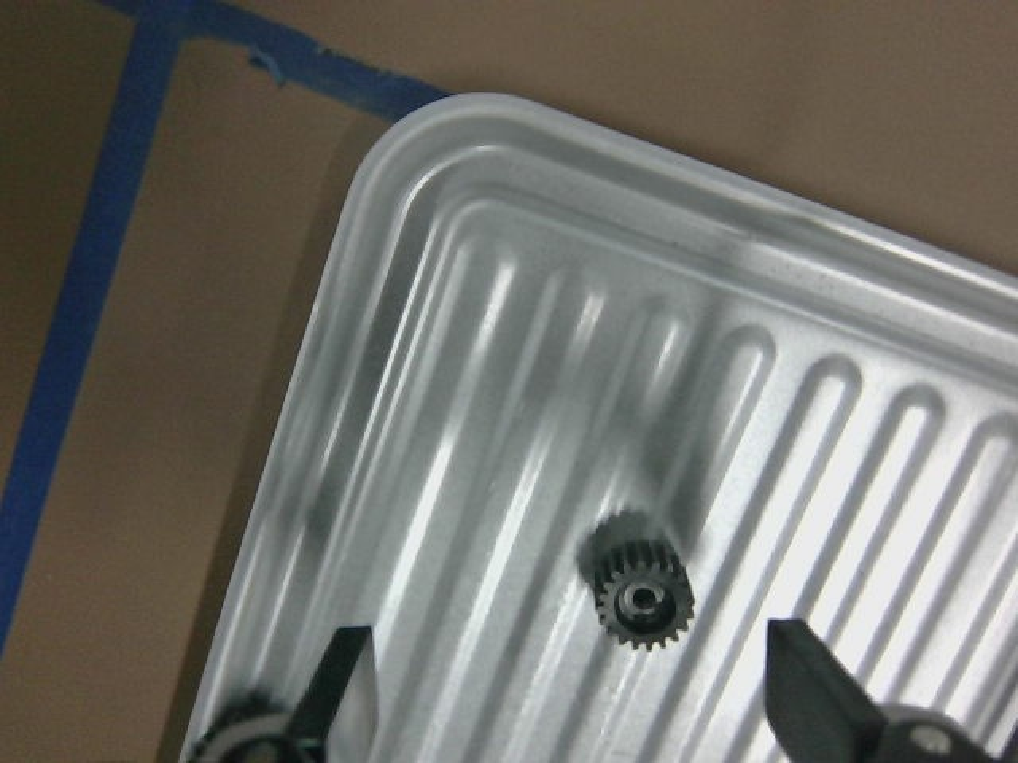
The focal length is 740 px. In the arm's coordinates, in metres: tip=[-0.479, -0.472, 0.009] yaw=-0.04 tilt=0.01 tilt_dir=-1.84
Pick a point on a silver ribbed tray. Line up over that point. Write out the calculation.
Silver ribbed tray: at (575, 325)
Going straight down, the gripper lands at: (562, 620)
Gap right in the picture: about 0.003 m
Gap up in the picture: about 0.069 m
Picture right, in the arm's axes = (cos(yaw), sin(yaw)) = (cos(-0.04), sin(-0.04)) = (0.999, -0.040)
Picture up, in the arm's axes = (-sin(yaw), cos(yaw)) = (0.040, 0.999)
Move = gap right * picture right + gap up * picture up = 0.003 * (0.999, -0.040) + 0.069 * (0.040, 0.999) = (0.006, 0.069) m
Target = tip + move = (-0.479, -0.472) + (0.006, 0.069) = (-0.473, -0.403) m
Length of the move = sqrt(0.006^2 + 0.069^2) = 0.069 m
Already lined up (within 0.02 m)? 0.069 >= 0.02, so no
